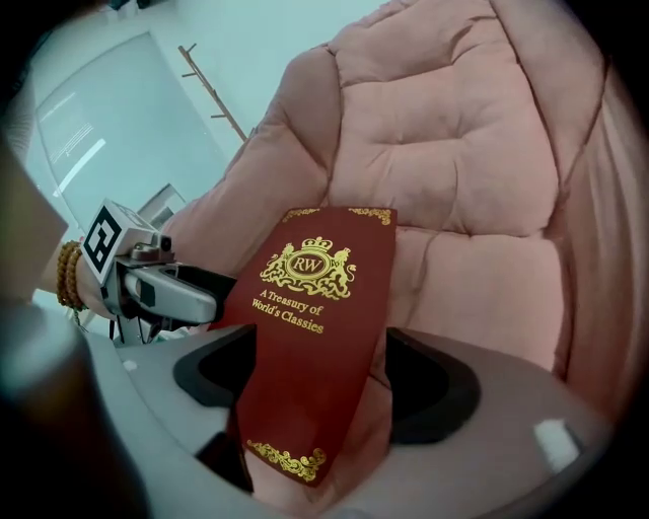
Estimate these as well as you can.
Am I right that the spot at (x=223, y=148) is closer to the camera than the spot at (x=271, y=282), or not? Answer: No.
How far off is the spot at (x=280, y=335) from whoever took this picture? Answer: About 13.0 centimeters from the camera.
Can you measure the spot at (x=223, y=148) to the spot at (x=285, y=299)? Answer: That's roughly 142.9 centimeters.
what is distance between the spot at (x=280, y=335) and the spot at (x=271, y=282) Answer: About 5.9 centimeters.
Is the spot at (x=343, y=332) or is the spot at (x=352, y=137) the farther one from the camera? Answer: the spot at (x=352, y=137)
